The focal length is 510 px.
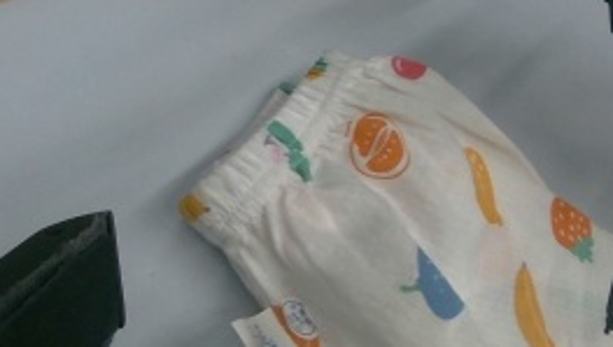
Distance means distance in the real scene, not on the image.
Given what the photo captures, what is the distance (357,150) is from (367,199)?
2.2 cm

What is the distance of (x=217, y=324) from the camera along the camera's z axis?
16.3 centimetres

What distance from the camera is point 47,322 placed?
0.217 ft

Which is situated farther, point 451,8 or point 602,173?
point 451,8

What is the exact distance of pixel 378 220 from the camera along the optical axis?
168 millimetres

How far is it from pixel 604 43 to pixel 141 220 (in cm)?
33.3

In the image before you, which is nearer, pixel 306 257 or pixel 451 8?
pixel 306 257

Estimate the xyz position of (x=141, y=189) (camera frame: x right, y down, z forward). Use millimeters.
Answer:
(-59, 6, 182)

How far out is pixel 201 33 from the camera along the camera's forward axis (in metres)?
0.236

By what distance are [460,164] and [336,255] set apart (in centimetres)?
7.7

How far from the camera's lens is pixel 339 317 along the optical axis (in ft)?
0.508

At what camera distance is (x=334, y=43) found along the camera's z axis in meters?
0.262

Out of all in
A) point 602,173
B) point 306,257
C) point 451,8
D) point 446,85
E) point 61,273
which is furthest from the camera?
point 451,8

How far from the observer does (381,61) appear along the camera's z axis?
0.675ft

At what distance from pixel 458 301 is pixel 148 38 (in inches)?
6.58

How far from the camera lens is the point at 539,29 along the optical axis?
33.1 centimetres

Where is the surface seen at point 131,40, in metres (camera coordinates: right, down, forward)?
(-0.074, -0.056, 0.220)

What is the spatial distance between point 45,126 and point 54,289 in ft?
0.445

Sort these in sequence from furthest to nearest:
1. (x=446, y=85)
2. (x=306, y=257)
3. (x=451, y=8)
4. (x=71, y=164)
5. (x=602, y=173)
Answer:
(x=451, y=8) > (x=602, y=173) > (x=446, y=85) > (x=71, y=164) > (x=306, y=257)

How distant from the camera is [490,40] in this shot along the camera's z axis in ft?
1.001

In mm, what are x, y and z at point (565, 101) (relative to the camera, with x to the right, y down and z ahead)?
(152, -42, 294)

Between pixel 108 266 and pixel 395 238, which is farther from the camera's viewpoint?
pixel 395 238
